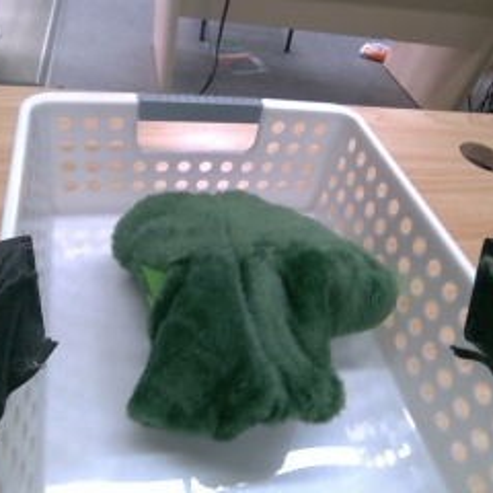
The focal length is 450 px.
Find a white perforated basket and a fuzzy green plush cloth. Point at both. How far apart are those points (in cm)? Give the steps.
White perforated basket: pixel (432, 432), depth ≈ 22.7 cm
Fuzzy green plush cloth: pixel (259, 284), depth ≈ 20.1 cm
Offset in the image plane ≈ 12.1 cm
Depth offset = 22.7 − 20.1 = 2.6 cm
Total distance = √(offset in the image plane² + depth offset²) = √(12.1² + 2.6²) = 12.4 cm
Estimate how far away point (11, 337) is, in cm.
7.8
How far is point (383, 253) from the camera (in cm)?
26.4
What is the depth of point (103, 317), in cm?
25.4
